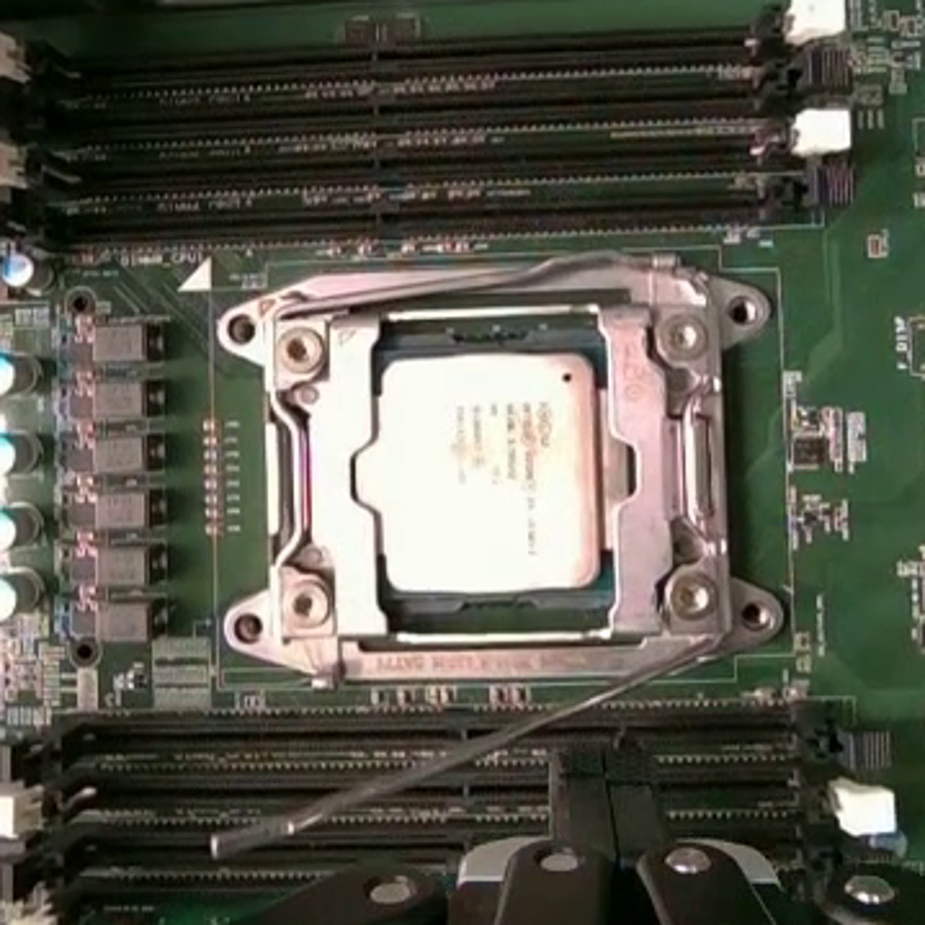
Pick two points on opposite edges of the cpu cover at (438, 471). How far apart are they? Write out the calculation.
True size: about 8.3 cm
Opposite edges: (267, 476), (723, 464)
Size in the image = sqrt((723 - 267)^2 + (476 - 464)^2) = 456 px
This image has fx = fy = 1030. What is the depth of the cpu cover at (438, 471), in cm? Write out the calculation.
Distance from the camera = focal length * true size / size in the image = 1030 * 8.3 / 456 = 18.7 cm
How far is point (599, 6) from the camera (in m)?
0.193
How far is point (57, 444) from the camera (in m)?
0.195
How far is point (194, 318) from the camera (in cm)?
19.5
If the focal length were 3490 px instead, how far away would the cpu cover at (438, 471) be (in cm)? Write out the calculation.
Distance from the camera = focal length * true size / size in the image = 3490 * 8.3 / 456 = 63.5 cm
